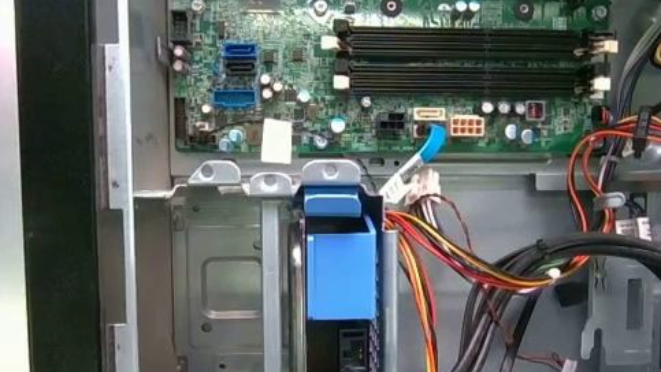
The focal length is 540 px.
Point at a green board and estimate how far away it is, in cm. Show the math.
Position in the image: (214, 7)
Edge pixels: (174, 19), (606, 19)
Apparent size = 606 - 174 = 432 px
Physical size ~ 24.4 cm
Depth = focal length * physical size / apparent size = 540 * 24.4 / 432 = 30.5 cm
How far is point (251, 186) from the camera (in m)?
0.162
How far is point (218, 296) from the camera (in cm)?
32.2
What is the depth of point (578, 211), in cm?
30.0
